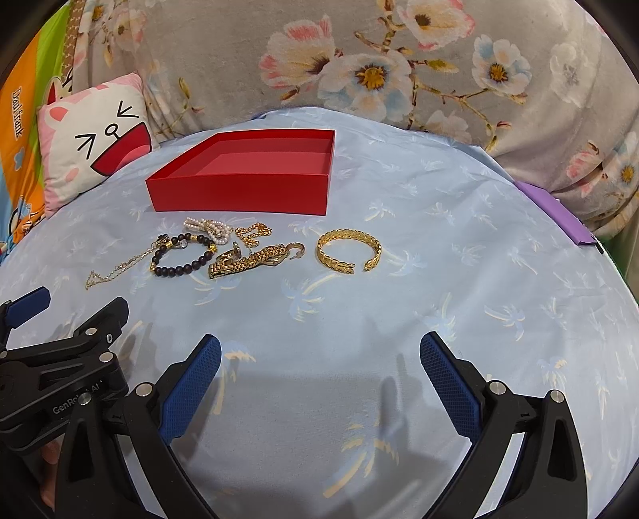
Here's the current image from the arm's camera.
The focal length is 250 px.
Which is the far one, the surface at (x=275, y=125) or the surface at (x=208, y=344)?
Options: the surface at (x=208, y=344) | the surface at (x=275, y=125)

the surface at (x=275, y=125)

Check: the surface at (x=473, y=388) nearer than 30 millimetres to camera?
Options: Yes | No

No

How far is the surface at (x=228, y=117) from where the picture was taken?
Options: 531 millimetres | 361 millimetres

531 millimetres

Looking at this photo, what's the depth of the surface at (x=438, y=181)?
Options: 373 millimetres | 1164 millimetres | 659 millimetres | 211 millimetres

373 millimetres

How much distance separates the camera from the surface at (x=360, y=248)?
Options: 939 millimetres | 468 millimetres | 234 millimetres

234 millimetres

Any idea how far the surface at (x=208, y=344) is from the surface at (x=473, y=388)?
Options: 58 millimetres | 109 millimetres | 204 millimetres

109 millimetres

